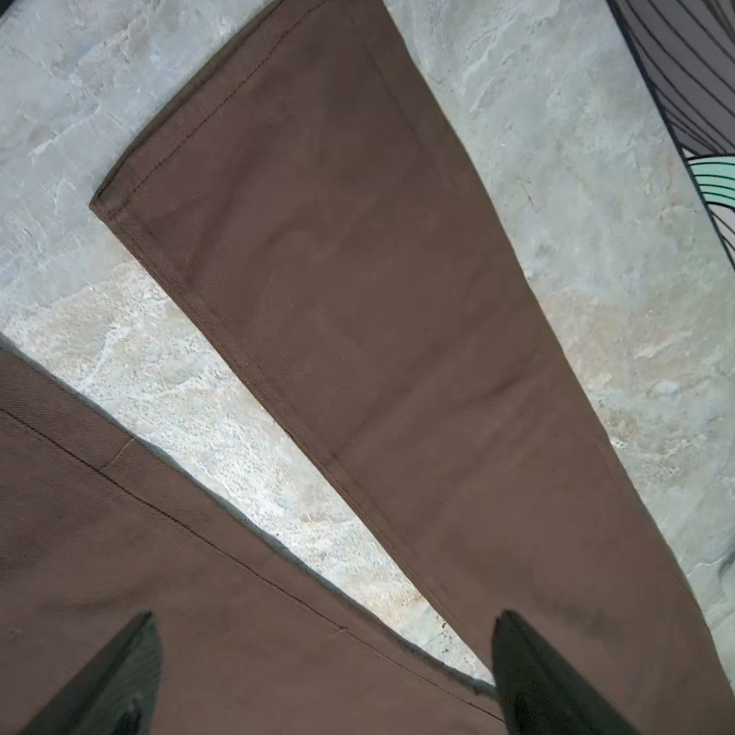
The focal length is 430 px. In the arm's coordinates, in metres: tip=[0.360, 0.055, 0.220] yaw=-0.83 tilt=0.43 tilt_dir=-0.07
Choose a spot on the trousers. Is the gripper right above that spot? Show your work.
Trousers: at (385, 321)
Going straight down, the gripper lands at: (221, 407)
Gap right in the image ~ 0.119 m
Gap up in the image ~ 0.052 m
Image right, in the arm's axes = (cos(yaw), sin(yaw)) = (cos(-0.83), sin(-0.83)) = (0.675, -0.738)
Image up, in the arm's axes = (-sin(yaw), cos(yaw)) = (0.738, 0.675)
Move = gap right * image right + gap up * image up = 0.119 * (0.675, -0.738) + 0.052 * (0.738, 0.675) = (0.119, -0.053) m
Target = tip + move = (0.360, 0.055) + (0.119, -0.053) = (0.479, 0.002) m
Distance to move = sqrt(0.119**2 + (-0.053)**2) = 0.130 m
Lined up (within 0.02 m)? 0.130 >= 0.02, so no
